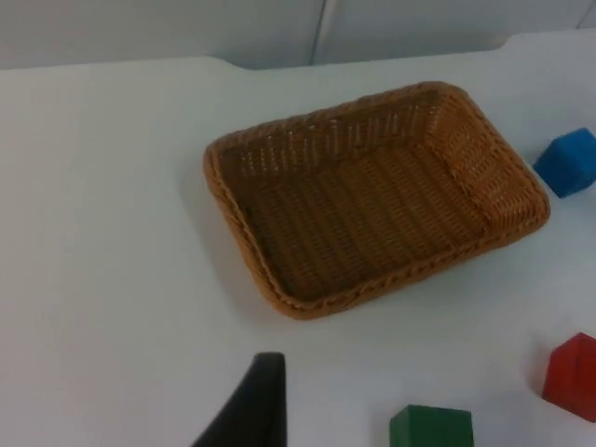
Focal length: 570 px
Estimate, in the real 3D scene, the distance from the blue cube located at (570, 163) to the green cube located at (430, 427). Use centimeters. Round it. 34
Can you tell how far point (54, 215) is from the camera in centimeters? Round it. 52
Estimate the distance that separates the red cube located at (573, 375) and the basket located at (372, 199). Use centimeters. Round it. 24
